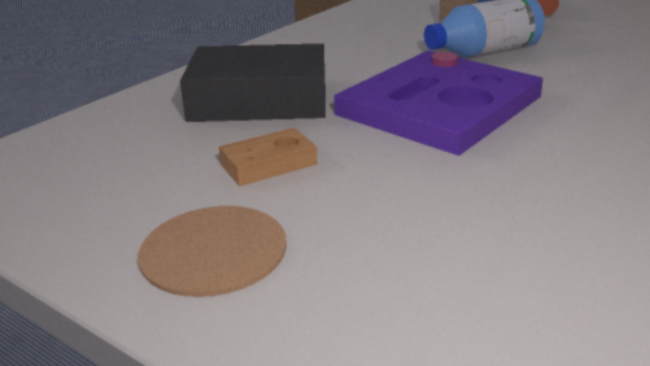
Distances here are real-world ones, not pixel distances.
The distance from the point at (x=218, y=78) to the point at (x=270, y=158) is 12.9 centimeters.
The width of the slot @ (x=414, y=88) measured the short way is 2.3 centimeters.
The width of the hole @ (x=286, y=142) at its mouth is 2.2 centimeters.
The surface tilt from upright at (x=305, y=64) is 90 deg.
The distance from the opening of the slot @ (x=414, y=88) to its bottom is 1.2 centimeters.
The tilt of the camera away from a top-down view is 60 deg.
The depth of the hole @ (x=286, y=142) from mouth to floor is 0.7 centimeters.
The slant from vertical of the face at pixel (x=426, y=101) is 90 deg.
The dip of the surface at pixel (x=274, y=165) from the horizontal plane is 89 deg.
